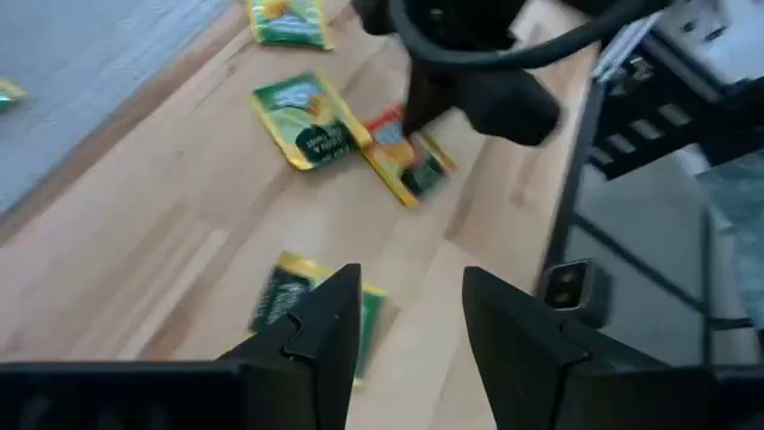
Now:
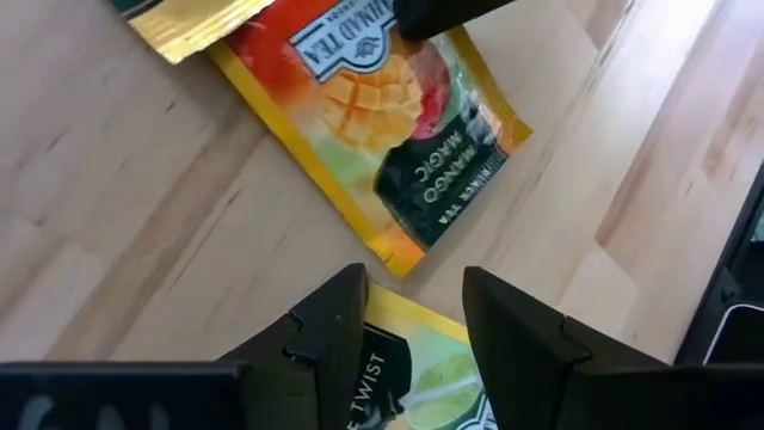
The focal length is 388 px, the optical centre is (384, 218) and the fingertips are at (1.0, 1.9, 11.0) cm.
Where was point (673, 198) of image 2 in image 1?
[495, 217]
